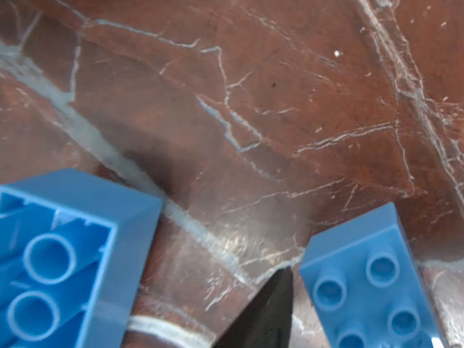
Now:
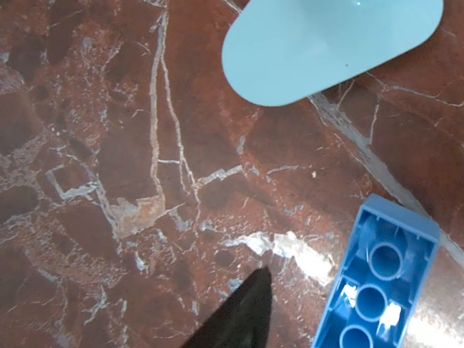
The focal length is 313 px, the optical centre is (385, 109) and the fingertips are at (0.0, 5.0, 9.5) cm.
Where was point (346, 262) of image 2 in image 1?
out of view
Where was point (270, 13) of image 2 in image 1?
out of view
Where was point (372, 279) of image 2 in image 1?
[33, 285]
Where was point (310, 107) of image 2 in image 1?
out of view
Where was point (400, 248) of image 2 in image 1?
[70, 239]
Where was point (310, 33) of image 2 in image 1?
out of view
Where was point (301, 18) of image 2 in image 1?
out of view
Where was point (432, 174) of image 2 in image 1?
[161, 137]
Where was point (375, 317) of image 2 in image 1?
[43, 333]
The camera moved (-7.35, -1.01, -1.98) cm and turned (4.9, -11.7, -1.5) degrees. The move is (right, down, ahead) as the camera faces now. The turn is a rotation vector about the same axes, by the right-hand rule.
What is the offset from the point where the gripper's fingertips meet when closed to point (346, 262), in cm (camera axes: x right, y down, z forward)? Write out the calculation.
Same point in image 1: out of view, so can't triangulate
Estimated depth ≈ 12.1 cm
Right of the camera ≈ -1.5 cm
Down from the camera ≈ 5.6 cm
From the fingertips = (right, down, depth) - fingertips = (-1.5, 5.6, 12.1) - (0.0, 5.0, 9.5) = (-1.5, 0.6, 2.6) cm
Would the fingertips close on that exact spot? no
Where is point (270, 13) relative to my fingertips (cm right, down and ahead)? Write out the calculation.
Same point in image 1: out of view, so can't triangulate
Estimated depth ≈ 12.8 cm
Right of the camera ≈ -4.7 cm
Down from the camera ≈ -3.7 cm
From the fingertips = (right, down, depth) - fingertips = (-4.7, -3.7, 12.8) - (0.0, 5.0, 9.5) = (-4.7, -8.7, 3.3) cm
Would the fingertips close on that exact spot? no
